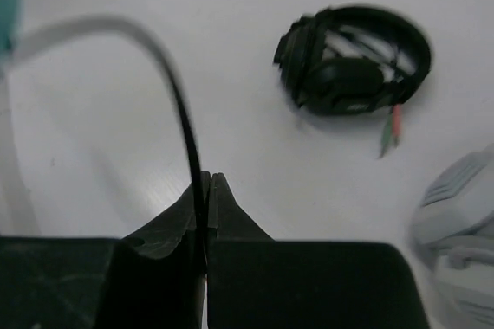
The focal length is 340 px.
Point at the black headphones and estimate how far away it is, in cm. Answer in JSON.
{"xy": [341, 85], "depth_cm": 34.6}
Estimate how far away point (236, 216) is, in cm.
9.4
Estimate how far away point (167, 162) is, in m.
0.388
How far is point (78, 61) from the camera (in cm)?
49.5
